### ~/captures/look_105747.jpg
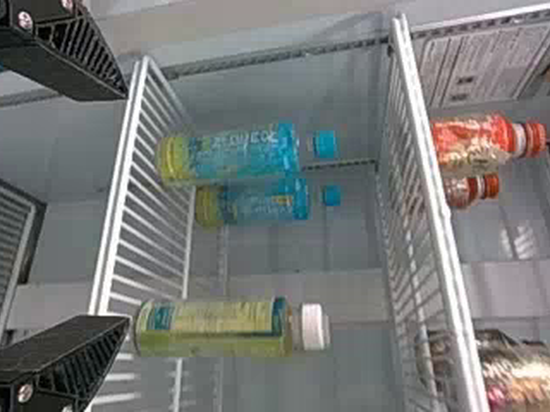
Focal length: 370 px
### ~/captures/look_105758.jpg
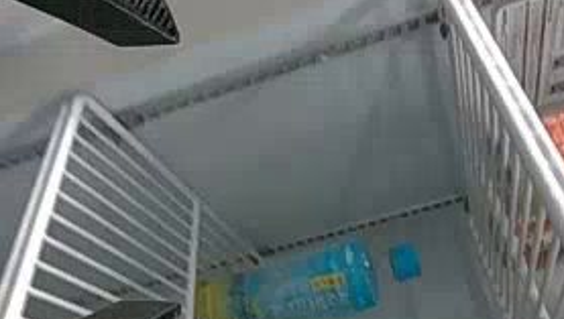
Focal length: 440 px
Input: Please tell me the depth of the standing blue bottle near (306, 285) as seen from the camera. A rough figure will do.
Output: 37 cm.
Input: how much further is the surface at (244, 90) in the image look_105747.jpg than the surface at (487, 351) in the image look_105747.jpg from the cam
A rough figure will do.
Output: 19 cm.
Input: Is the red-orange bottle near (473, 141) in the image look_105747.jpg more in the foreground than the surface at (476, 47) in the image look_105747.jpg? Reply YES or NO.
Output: YES.
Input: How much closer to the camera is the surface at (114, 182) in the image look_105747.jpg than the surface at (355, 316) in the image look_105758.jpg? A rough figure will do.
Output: 17 cm.
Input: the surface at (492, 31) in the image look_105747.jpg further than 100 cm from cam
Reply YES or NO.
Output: NO.
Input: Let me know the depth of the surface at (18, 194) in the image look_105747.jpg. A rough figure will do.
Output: 76 cm.
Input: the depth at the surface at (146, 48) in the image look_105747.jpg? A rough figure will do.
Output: 43 cm.
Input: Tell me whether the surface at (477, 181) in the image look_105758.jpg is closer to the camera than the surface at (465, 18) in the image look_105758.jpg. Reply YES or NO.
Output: NO.
